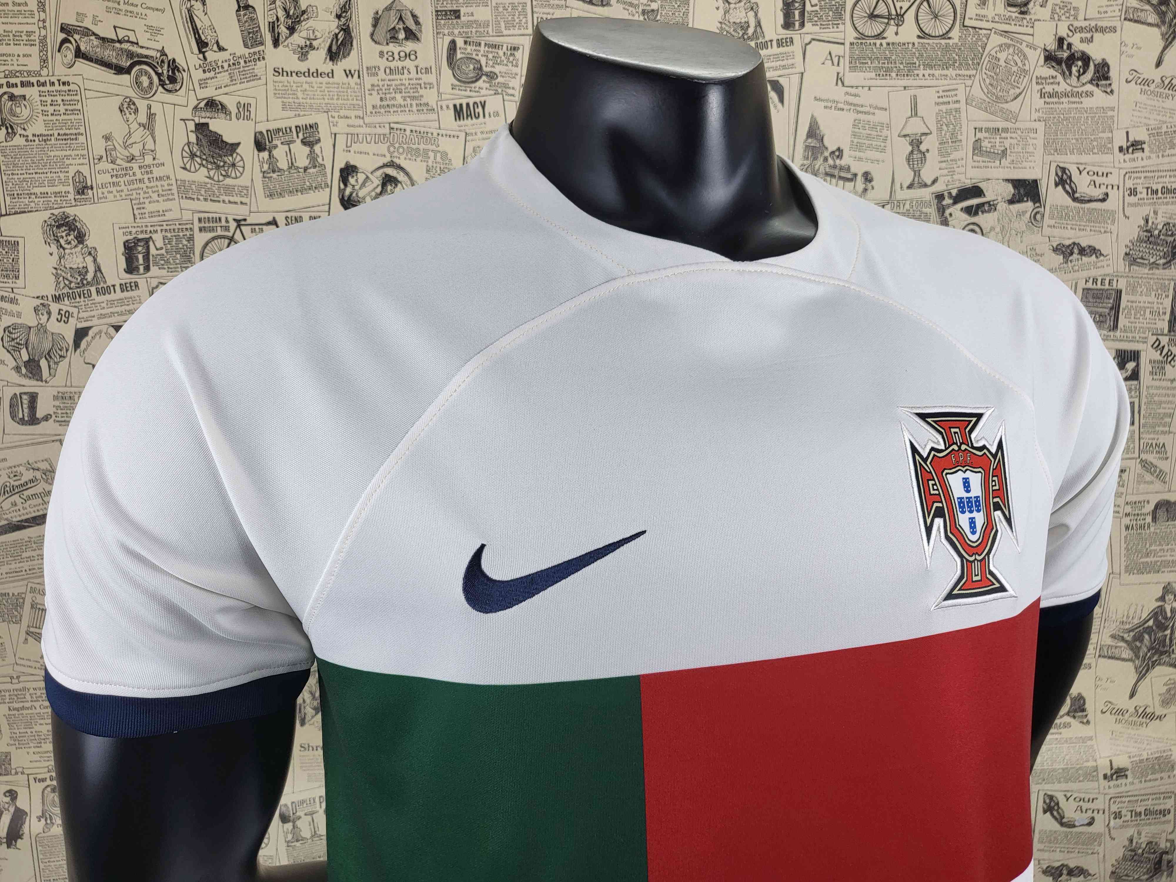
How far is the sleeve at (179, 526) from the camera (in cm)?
36.1
